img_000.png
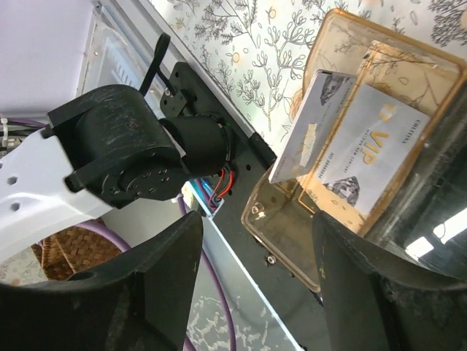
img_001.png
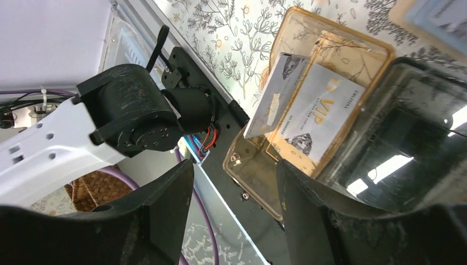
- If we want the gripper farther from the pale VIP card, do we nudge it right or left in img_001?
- left
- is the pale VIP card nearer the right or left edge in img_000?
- right
